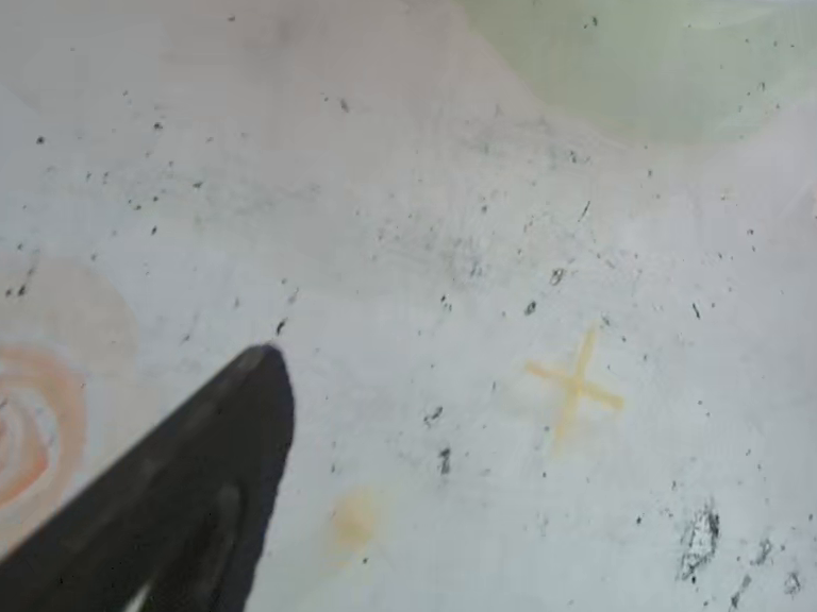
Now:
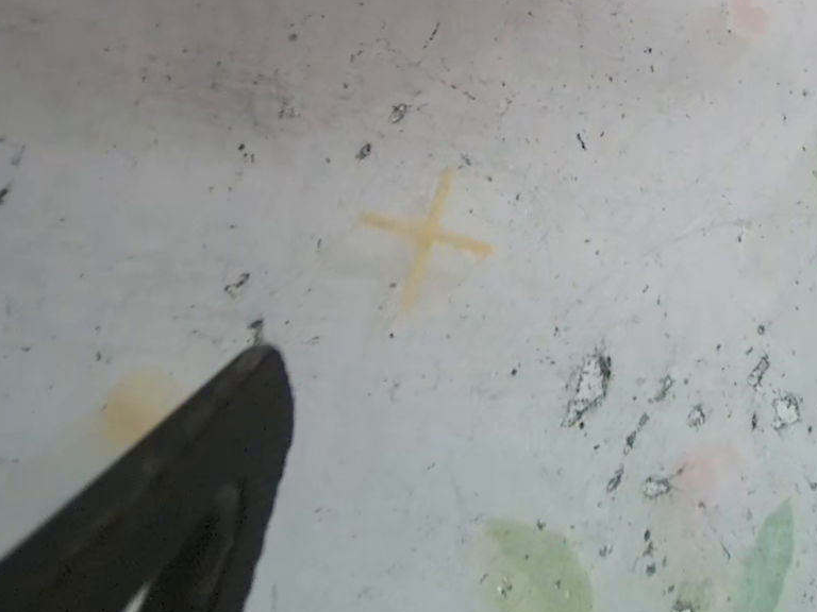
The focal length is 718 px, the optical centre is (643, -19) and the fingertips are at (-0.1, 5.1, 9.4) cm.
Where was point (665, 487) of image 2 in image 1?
out of view
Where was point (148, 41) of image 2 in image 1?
[385, 208]
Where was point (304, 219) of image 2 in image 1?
[484, 363]
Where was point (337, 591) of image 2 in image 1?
out of view
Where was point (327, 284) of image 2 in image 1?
[498, 422]
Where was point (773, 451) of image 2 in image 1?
out of view
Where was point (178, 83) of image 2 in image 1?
[403, 243]
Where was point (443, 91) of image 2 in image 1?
[590, 260]
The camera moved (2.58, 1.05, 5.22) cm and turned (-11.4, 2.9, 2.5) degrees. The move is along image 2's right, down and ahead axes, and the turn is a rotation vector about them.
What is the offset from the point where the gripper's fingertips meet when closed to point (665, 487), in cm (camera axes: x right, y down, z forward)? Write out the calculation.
Match in image 1: out of view, so can't triangulate
Depth ≈ 19.9 cm
Right of the camera ≈ 0.6 cm
Down from the camera ≈ 13.2 cm
Offset = (right, down, depth) - fingertips = (0.6, 13.2, 19.9) - (-0.1, 5.1, 9.4) = (0.7, 8.1, 10.5) cm
Between the fingers? no
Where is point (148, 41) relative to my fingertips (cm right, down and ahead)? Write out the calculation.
Match in image 1: (385, 208)
Lens distortion: small
Corrected for the turn = (385, 208) rotated by (11.4, -2.9, -2.5) degrees = (362, 72)
Disparity in x = 362 - 148 = 214 px
Pixels from centre = 362 - 643 = -281 px
Depth = (focal length * move right - pixels from centre * move ahead) / disparity = (718 * 2.58 - (-281) * 5.22) / 214 = (1852.44 - (-1466.82)) / 214 = 3319.26 / 214 = 15.5 cm
Right of the camera = (x - centre x) * depth / focal length = (148 - 643) * 15.5 / 718 = -10.7 cm
Down from the camera = (y - centre y) * depth / focal length = (41 - (-19)) * 15.5 / 718 = 1.3 cm
Offset = (right, down, depth) - fingertips = (-10.7, 1.3, 15.5) - (-0.1, 5.1, 9.4) = (-10.6, -3.8, 6.1) cm
Between the fingers? no
